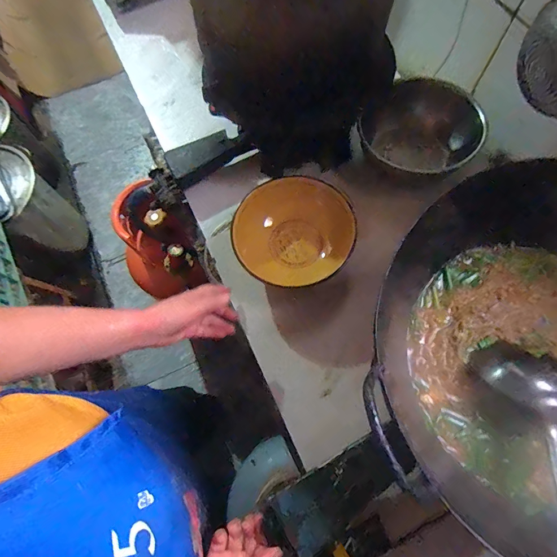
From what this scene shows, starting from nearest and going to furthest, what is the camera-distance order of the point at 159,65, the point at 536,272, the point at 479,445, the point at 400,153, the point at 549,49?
the point at 479,445 < the point at 536,272 < the point at 549,49 < the point at 400,153 < the point at 159,65

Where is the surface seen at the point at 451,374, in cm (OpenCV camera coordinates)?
(19.0, 10.5, 38.3)

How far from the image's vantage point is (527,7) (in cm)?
54.7

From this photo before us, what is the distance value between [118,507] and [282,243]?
475 mm

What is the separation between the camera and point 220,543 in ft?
1.461

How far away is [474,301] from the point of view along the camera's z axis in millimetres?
408

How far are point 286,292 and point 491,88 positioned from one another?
1.783 feet

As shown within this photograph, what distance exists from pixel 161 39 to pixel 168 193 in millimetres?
519

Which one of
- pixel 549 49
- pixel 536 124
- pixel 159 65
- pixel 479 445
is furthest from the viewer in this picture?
pixel 159 65

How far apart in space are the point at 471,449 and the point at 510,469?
3.8 cm

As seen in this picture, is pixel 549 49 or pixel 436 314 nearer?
pixel 436 314

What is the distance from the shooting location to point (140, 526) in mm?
235

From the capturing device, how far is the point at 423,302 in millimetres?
409

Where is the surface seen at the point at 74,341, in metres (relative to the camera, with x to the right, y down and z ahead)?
(-0.245, 0.075, 0.418)

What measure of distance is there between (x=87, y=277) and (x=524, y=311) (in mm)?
1571

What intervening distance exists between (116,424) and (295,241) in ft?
1.442

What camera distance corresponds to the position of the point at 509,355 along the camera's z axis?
14.53 inches

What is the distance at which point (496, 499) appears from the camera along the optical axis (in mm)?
334

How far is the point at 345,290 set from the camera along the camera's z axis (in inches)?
23.97

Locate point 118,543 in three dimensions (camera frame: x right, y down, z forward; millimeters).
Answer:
(-100, 165, 217)

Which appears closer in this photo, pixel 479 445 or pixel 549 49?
pixel 479 445

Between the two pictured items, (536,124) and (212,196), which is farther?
(212,196)

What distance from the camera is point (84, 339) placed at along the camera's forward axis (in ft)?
1.390
